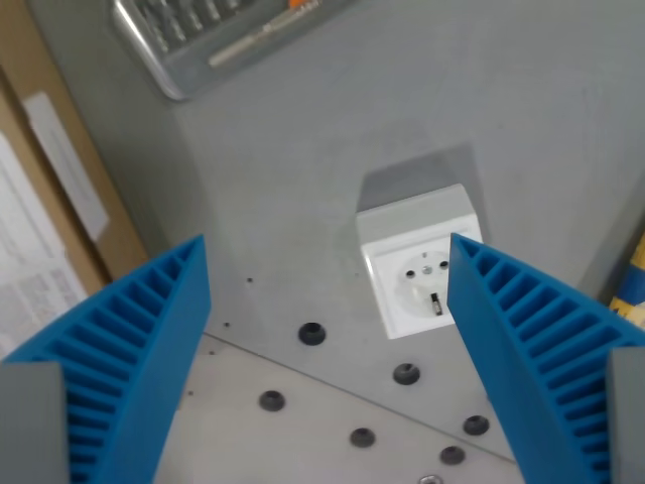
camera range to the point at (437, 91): 12.9 inches.
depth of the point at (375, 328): 15.5 inches.
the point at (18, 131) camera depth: 11.0 inches.
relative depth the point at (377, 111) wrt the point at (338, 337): -2.5 inches.
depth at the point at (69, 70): 12.8 inches.
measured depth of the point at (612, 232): 14.4 inches.
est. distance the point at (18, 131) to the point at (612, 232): 12.8 inches.
